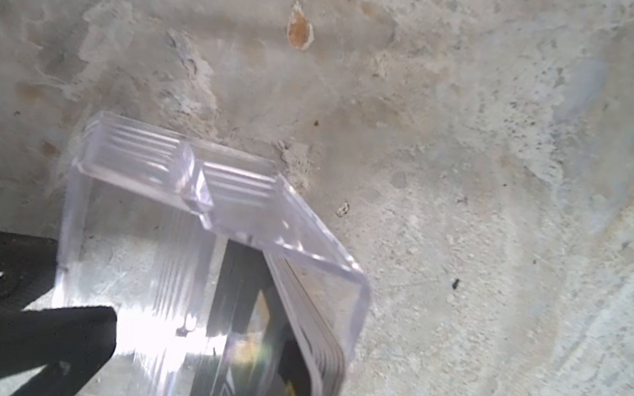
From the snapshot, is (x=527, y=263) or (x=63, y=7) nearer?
(x=63, y=7)

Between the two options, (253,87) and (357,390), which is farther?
(357,390)

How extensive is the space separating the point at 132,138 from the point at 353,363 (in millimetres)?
104

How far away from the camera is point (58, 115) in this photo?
5.56 inches

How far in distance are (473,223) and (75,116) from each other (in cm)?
13.3

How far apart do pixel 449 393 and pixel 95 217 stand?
13.6 cm

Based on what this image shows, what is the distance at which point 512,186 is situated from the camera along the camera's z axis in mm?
151

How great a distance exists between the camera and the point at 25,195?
147 millimetres

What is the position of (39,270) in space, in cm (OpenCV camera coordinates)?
(-8.4, 2.0, 13.5)

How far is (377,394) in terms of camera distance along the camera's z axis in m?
0.169

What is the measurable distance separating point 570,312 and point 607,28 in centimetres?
8.7

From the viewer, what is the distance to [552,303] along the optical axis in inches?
6.34

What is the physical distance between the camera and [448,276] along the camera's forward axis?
0.158 metres

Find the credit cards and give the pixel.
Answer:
(290, 375)

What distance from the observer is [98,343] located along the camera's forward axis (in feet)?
0.354

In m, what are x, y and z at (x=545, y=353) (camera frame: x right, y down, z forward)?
(0.079, 0.051, 0.166)

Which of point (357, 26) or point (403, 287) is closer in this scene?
point (357, 26)

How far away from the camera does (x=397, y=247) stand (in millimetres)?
155
